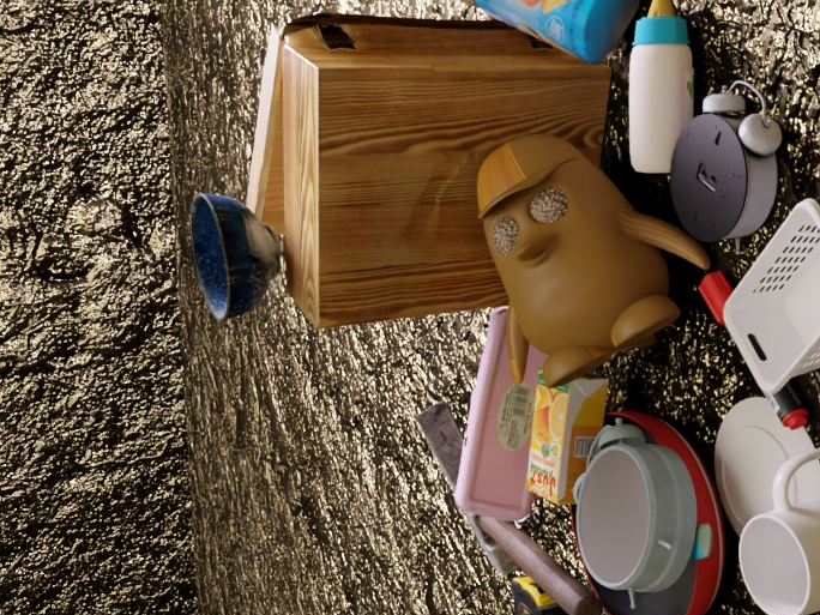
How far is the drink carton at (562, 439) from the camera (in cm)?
100.5
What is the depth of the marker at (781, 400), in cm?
85.4
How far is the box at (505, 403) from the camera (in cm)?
108.7
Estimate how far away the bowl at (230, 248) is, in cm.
100.4
